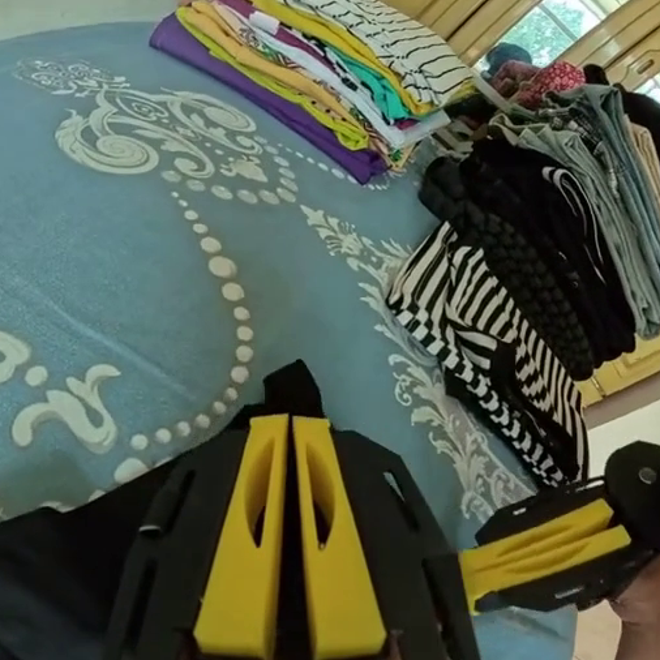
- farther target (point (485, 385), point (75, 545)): point (485, 385)
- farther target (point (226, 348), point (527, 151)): point (527, 151)
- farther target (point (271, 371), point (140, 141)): point (140, 141)
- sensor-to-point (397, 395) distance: 25.6 cm
